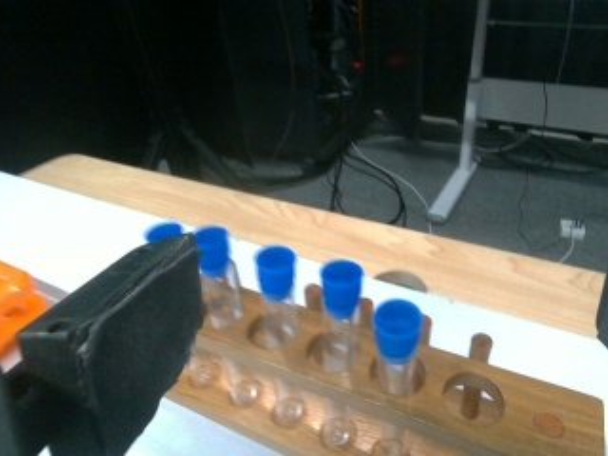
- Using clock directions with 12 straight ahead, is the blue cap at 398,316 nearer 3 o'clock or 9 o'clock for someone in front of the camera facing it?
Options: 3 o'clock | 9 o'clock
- 9 o'clock
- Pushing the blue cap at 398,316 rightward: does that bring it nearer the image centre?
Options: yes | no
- no
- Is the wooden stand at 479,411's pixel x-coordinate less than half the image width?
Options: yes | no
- no
